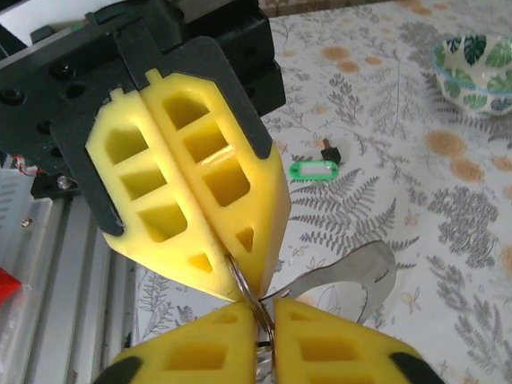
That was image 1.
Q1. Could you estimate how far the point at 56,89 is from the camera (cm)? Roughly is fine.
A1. 10

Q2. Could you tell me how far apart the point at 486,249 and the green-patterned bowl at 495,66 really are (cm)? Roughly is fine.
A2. 25

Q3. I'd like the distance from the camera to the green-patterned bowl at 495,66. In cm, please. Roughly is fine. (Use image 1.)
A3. 40

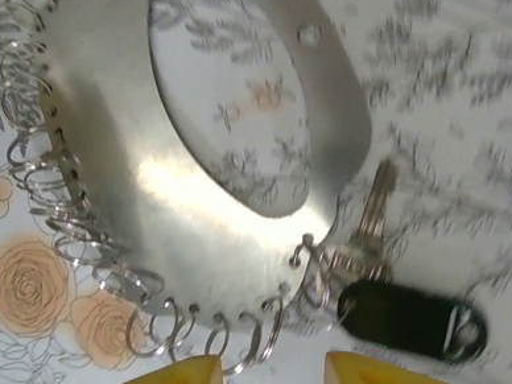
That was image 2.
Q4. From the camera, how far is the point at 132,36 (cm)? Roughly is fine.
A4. 21

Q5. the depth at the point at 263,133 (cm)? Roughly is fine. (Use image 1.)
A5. 9

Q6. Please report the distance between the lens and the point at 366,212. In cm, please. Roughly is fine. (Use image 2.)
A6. 18

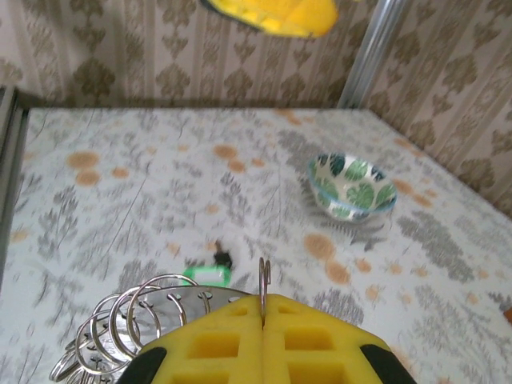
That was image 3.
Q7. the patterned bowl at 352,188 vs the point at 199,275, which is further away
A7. patterned bowl at 352,188

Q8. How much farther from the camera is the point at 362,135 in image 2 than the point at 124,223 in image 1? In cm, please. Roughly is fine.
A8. 9

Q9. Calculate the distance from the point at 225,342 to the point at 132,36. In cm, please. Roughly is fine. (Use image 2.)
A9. 13

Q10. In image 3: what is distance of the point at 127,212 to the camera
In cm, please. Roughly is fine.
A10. 36

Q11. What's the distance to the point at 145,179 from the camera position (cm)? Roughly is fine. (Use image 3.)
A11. 41

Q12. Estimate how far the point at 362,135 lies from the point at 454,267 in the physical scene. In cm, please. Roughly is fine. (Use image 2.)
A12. 5

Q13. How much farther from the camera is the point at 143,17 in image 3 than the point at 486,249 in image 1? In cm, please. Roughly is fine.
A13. 25

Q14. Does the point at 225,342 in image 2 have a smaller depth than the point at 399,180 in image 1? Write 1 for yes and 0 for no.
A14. 1

